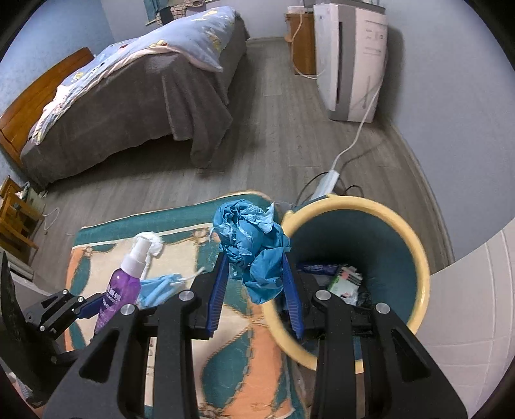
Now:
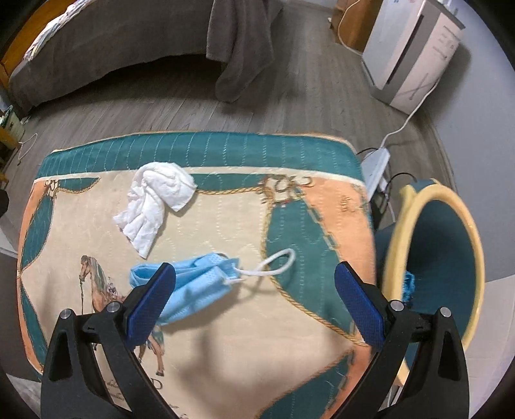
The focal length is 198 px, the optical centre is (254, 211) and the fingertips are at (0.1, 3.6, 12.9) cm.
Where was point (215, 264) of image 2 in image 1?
[168, 277]
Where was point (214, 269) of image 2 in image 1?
[167, 279]
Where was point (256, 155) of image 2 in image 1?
[190, 219]
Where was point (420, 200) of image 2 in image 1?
[295, 218]
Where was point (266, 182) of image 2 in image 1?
[194, 233]
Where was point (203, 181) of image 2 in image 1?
[167, 238]
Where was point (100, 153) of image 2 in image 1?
[115, 229]
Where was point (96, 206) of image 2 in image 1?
[117, 259]
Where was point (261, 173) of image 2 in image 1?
[192, 229]
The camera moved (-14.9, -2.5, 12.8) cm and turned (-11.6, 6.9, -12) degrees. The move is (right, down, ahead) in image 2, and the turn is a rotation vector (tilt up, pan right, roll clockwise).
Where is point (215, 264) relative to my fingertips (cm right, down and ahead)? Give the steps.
Match in image 1: (168, 277)
Lens distortion: too large to triangulate
Depth by eye ≈ 14.2 cm
Right of the camera ≈ -2.9 cm
Down from the camera ≈ 4.0 cm
From the fingertips = (right, down, depth) − fingertips = (-2.9, 4.0, 14.2) − (0.1, 3.6, 12.9) = (-3.0, 0.4, 1.3) cm
Between the fingers? maybe
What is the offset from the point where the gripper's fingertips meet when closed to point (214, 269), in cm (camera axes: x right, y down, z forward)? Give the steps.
Match in image 1: (167, 279)
Lens distortion: too large to triangulate
Depth by eye ≈ 13.3 cm
Right of the camera ≈ -2.8 cm
Down from the camera ≈ 4.1 cm
From the fingertips = (right, down, depth) − fingertips = (-2.8, 4.1, 13.3) − (0.1, 3.6, 12.9) = (-2.9, 0.5, 0.4) cm
Between the fingers? maybe
